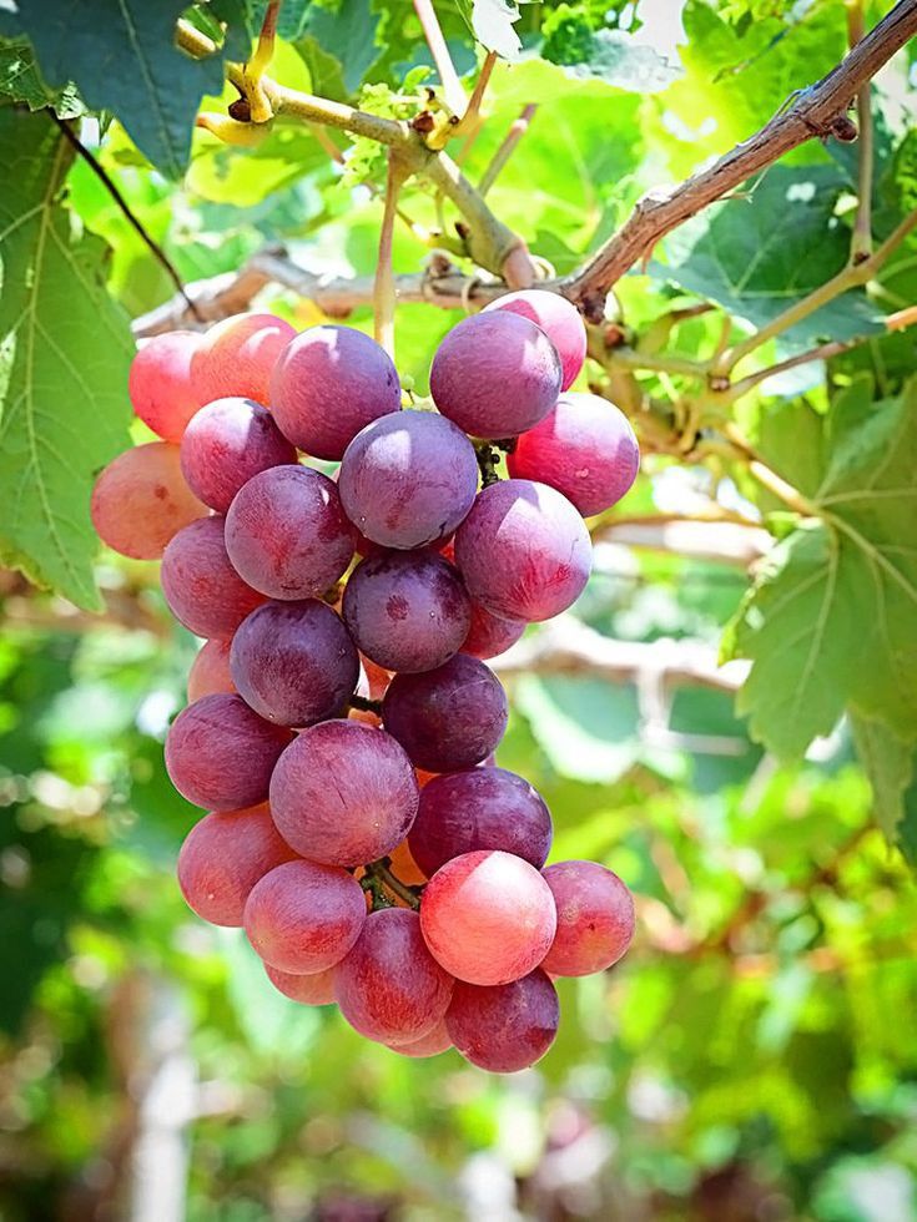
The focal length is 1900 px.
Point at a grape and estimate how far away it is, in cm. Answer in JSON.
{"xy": [343, 793], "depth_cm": 31.7}
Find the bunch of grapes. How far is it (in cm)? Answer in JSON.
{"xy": [373, 659], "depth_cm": 33.2}
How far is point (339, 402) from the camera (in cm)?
33.0
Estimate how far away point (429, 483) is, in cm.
31.7
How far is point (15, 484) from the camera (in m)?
0.436
